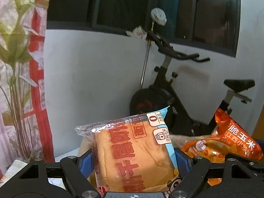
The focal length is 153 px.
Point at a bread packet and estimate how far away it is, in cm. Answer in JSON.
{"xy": [135, 155], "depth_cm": 11.6}
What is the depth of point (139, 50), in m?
1.43
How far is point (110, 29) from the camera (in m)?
1.18
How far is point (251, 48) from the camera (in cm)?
86.6
